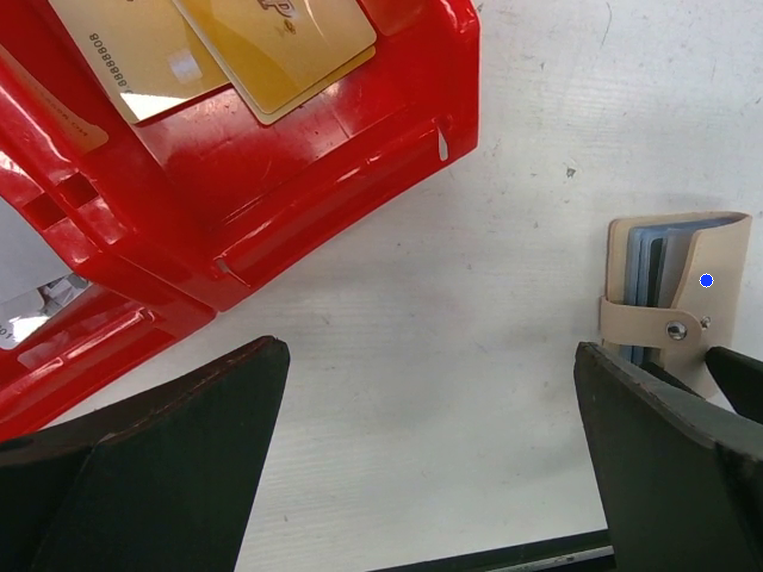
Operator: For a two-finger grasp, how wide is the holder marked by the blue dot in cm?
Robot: 7.6
